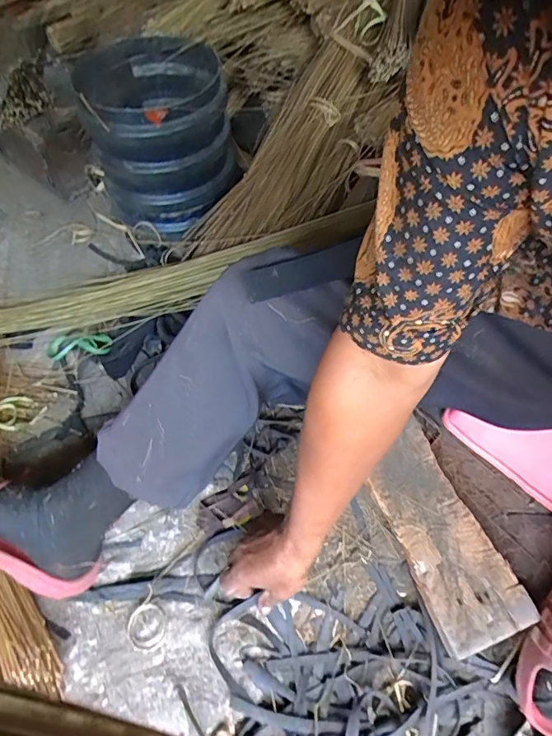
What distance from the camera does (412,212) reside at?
273 mm

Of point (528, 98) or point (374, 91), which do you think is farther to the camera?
point (374, 91)

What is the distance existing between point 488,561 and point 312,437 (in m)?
0.320

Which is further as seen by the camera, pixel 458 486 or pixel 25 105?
pixel 25 105

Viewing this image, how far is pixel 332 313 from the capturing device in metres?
0.468

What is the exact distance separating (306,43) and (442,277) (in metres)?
0.926

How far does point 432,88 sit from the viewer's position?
8.78 inches

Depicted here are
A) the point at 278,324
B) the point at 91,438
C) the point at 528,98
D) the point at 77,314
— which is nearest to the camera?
the point at 528,98

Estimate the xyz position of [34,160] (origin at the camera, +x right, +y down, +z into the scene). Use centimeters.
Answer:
(-49.0, -42.0, 93.5)

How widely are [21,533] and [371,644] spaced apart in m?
0.445

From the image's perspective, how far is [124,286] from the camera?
805 mm

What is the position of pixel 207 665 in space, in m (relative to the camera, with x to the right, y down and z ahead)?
(-0.081, 0.351, 0.544)

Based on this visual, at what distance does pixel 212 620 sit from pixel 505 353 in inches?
18.08

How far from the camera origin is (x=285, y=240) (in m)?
0.769

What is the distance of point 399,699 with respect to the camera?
53.2 cm

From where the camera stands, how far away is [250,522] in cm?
64.0

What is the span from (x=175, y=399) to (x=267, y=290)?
6.50 inches

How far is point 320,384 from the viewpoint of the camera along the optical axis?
393mm

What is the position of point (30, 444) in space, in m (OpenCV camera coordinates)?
(-0.376, 0.118, 0.707)

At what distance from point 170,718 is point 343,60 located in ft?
3.524

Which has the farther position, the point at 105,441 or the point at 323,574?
the point at 323,574

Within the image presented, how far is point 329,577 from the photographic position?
0.609 m

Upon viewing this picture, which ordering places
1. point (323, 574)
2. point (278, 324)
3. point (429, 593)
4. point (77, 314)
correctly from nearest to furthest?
1. point (278, 324)
2. point (429, 593)
3. point (323, 574)
4. point (77, 314)
